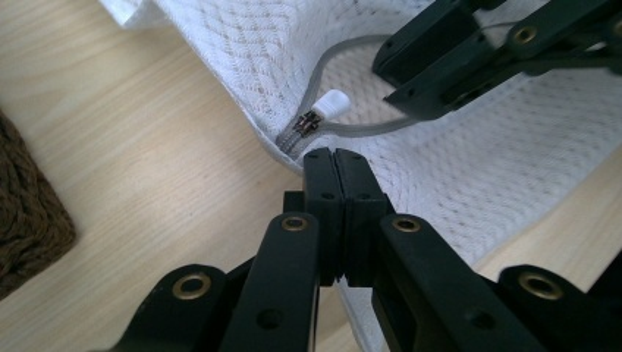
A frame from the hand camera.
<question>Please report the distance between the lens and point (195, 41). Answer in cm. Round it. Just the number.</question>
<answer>13</answer>
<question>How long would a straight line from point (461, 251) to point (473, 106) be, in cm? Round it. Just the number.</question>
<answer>8</answer>
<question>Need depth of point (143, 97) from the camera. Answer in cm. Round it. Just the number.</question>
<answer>17</answer>
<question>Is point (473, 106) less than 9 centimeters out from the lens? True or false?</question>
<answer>False.</answer>
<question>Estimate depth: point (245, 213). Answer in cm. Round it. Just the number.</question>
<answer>15</answer>
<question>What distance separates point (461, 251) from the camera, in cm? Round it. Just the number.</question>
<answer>14</answer>
